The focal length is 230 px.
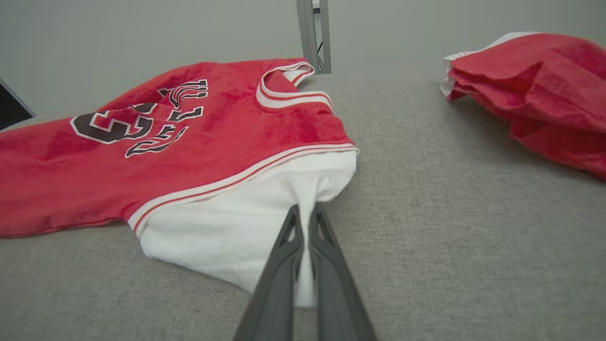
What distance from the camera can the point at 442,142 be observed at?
18.2cm

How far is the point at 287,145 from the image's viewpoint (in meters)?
0.19

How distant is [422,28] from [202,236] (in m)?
0.65

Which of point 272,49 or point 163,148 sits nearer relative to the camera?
point 163,148

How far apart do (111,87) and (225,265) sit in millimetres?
861

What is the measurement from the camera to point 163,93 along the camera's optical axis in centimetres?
28.9

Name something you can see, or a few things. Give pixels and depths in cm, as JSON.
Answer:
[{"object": "grey post", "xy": [312, 35], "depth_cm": 55.8}]

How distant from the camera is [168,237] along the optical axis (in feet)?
0.44

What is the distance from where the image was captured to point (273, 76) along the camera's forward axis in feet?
0.88

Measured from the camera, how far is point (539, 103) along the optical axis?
4.78 inches

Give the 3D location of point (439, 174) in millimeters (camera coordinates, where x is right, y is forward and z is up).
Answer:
(94, 159, 10)

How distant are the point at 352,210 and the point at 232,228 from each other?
73 millimetres

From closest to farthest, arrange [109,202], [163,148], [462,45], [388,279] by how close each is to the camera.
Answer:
[388,279], [109,202], [163,148], [462,45]

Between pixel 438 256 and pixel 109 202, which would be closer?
pixel 438 256

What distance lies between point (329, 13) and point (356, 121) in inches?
18.08

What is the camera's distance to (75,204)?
0.553 ft

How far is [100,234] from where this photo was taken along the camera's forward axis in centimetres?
16.5

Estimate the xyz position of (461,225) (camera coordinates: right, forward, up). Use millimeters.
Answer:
(91, 132, -21)
